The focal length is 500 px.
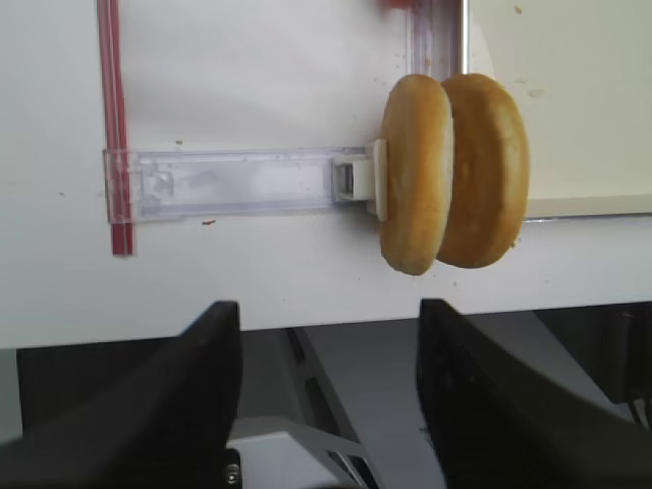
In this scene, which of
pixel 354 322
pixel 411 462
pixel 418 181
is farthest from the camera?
pixel 411 462

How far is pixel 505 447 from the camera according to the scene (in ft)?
0.226

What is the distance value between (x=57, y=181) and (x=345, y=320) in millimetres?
175

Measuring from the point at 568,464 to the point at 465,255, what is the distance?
0.184 metres

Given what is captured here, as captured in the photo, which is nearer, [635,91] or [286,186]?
[286,186]

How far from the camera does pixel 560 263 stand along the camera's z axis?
0.321 meters

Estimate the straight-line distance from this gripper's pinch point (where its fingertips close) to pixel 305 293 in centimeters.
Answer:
17.2

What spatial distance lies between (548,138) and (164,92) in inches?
8.89

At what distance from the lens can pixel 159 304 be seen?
277 millimetres

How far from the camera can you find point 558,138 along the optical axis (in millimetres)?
308

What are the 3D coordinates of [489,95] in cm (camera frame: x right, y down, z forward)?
(6.9, -5.3, 21.2)

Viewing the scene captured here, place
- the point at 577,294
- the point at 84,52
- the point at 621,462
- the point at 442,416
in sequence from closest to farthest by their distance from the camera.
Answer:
the point at 621,462, the point at 442,416, the point at 84,52, the point at 577,294

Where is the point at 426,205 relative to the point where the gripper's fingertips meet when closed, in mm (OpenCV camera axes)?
(38, -34, 74)

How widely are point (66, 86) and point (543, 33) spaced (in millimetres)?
268

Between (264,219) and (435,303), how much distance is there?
0.179 meters

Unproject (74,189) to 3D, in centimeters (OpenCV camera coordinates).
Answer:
(-13.2, -1.6, 26.2)

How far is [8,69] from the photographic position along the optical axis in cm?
25.1

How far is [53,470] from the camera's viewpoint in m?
0.055

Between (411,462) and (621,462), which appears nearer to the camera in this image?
(621,462)

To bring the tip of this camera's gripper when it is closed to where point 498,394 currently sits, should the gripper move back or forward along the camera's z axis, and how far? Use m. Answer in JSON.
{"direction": "back", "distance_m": 0.045}

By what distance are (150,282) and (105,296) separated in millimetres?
24

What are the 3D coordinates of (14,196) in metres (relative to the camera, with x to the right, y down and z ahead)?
(-0.160, -0.013, 0.258)

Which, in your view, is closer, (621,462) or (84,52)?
(621,462)

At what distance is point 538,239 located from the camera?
1.038 ft

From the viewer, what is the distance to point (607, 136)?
314mm

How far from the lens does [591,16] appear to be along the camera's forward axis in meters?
0.303

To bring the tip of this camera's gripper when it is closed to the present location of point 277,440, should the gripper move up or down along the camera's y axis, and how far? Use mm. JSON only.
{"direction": "down", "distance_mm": 92}
